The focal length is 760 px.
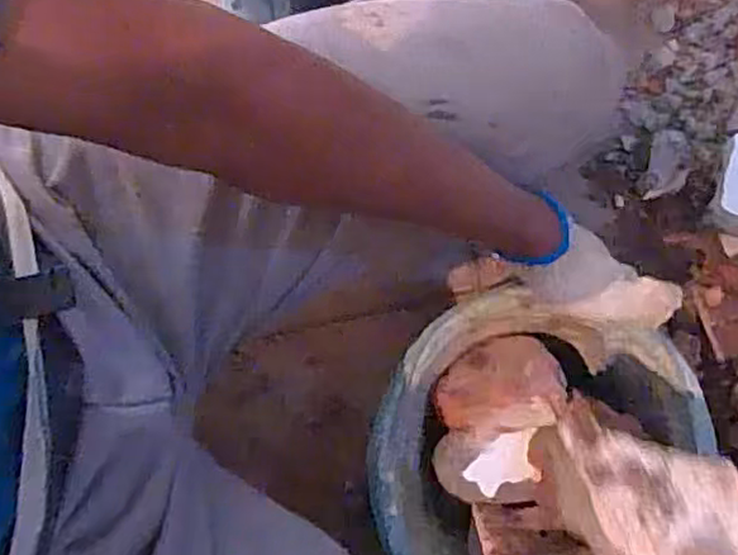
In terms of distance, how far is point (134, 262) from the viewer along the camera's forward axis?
1.537 feet

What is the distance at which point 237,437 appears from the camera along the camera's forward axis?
0.744 m

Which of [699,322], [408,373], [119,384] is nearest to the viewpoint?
[119,384]

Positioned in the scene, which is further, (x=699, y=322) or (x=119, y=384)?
(x=699, y=322)

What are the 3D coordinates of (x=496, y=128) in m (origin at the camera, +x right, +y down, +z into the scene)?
(0.082, -0.095, 0.471)

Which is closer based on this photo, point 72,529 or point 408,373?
point 72,529

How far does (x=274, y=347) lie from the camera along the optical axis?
0.766m

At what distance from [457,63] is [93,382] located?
0.914 feet

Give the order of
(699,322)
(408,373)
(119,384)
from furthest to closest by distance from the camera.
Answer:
(699,322), (408,373), (119,384)

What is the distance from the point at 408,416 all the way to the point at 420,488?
62 mm

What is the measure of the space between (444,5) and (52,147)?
0.258 metres

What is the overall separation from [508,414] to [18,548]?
0.357 meters

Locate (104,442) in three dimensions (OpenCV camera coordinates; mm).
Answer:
(-143, 88, 442)

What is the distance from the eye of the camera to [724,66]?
733 mm

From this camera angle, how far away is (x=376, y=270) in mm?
768

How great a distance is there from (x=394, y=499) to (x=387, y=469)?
0.024 metres

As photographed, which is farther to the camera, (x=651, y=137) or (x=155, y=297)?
(x=651, y=137)

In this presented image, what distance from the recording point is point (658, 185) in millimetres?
734

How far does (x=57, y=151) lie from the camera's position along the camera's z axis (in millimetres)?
452

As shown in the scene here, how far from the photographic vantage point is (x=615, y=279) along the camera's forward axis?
20.67 inches

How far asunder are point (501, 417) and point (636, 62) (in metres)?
0.400

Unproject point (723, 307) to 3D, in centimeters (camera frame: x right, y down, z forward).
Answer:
(34.2, 2.8, 71.2)

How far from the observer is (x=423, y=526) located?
0.630 m
